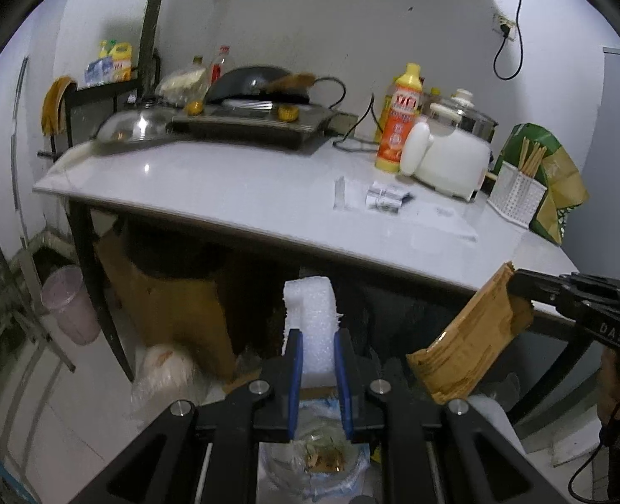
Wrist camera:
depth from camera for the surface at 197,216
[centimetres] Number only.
25.2
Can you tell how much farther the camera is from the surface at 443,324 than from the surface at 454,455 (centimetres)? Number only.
63.4
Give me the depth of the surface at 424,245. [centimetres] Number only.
27.3
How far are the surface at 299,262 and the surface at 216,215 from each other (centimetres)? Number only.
10.1
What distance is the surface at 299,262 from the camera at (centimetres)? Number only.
25.2
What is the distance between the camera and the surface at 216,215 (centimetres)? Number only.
25.7
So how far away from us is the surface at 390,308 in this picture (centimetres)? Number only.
73.2
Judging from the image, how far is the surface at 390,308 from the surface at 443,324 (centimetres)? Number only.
17.6
